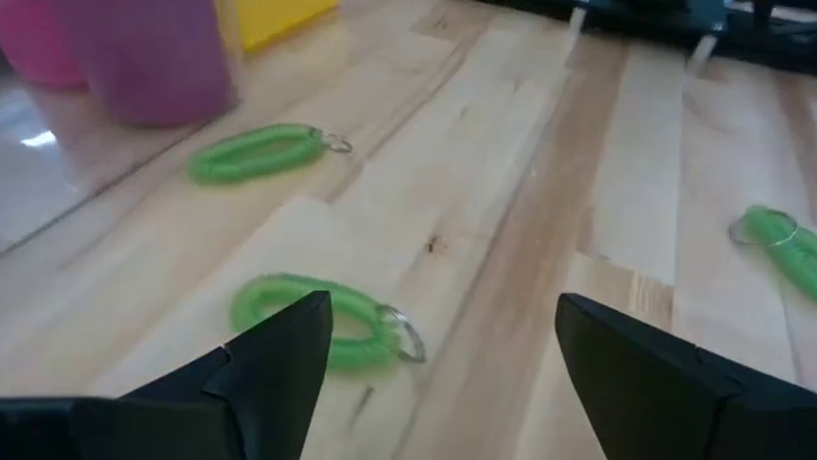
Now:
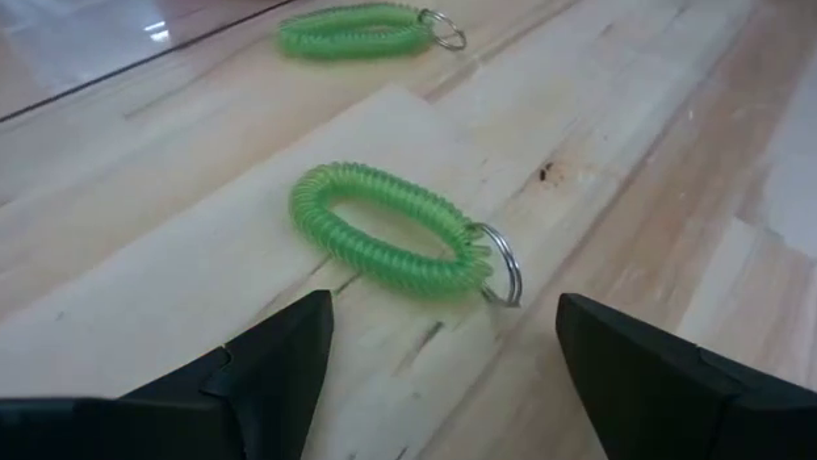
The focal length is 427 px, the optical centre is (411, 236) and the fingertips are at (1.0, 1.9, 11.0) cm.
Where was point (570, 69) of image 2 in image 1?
[439, 152]
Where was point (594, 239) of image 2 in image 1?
[476, 293]
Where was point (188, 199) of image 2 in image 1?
[138, 331]
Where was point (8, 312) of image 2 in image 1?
out of view
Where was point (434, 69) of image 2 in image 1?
[329, 172]
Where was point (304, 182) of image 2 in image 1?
[238, 296]
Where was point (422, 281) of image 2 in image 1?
[352, 357]
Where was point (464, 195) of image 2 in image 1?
[370, 279]
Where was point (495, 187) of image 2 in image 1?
[394, 266]
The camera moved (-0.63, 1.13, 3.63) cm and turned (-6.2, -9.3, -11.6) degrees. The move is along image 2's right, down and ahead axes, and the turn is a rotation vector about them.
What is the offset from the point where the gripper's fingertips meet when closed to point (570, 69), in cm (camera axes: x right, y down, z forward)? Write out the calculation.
Same point in image 1: (439, 152)
Lens distortion: small
Without the rotation = (439, 152) rotated by (6.2, 9.3, 11.6) degrees = (534, 115)
Shift in y = 115 - 69 = 46 px
Pixels from centre = 115 - 236 = -121 px
Depth = (focal length * move down - pixels from centre * move ahead) / shift = (427 * 1.13 - (-121) * 3.63) / 46 = (482.51 - (-439.23)) / 46 = 921.74 / 46 = 20.0 cm
Right of the camera ≈ 7.6 cm
Down from the camera ≈ -7.9 cm
From the fingertips = (right, down, depth) - fingertips = (7.6, -7.9, 20.0) - (1.0, 1.9, 11.0) = (6.6, -9.8, 9.0) cm
If I closed now, would that point be between the fingertips? no
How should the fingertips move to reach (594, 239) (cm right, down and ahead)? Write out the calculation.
Same point in image 1: (476, 293)
Lens distortion: small
Without the rotation = (476, 293) rotated by (6.2, 9.3, 11.6) degrees = (539, 267)
Shift in x = 539 - 594 = -55 px
Pixels from centre = 539 - 411 = 128 px
Depth = (focal length * move right - pixels from centre * move ahead) / shift = (427 * (-0.63) - 128 * 3.63) / (-55) = (-269.01 - 464.64) / (-55) = -733.65 / (-55) = 13.3 cm
Right of the camera = (x - centre x) * depth / focal length = (594 - 411) * 13.3 / 427 = 5.7 cm
Down from the camera = (y - centre y) * depth / focal length = (239 - 236) * 13.3 / 427 = 0.1 cm
From the fingertips = (right, down, depth) - fingertips = (5.7, 0.1, 13.3) - (1.0, 1.9, 11.0) = (4.7, -1.8, 2.3) cm
If I closed now, would that point be between the fingertips? no
